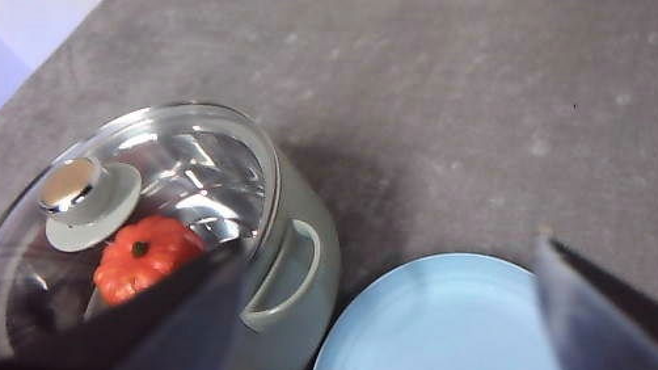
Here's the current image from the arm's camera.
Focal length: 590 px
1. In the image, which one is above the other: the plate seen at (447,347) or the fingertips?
the fingertips
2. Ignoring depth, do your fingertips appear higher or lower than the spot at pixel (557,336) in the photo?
higher
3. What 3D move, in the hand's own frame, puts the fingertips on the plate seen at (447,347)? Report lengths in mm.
41 millimetres to the right, then 228 millimetres down, then 231 millimetres forward
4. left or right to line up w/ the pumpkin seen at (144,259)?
left
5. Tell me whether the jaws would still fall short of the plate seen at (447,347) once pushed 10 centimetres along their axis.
yep
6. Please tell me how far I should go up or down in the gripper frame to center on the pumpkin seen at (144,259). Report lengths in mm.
169 millimetres down
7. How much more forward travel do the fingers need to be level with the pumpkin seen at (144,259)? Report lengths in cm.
25.6 centimetres
